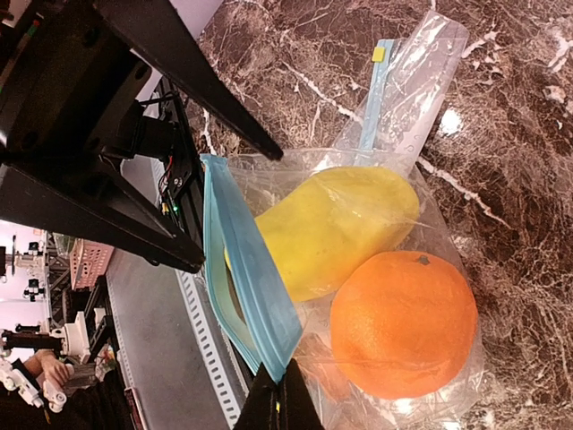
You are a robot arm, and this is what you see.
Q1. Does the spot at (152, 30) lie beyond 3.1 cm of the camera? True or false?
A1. true

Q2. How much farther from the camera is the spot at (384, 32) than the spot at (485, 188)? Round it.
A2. by 6 cm

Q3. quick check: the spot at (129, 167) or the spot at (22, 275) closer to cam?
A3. the spot at (129, 167)

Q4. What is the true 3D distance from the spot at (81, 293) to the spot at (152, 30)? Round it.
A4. About 295 cm apart.

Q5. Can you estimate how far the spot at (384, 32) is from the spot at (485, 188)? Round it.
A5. Around 16 cm, point to point.

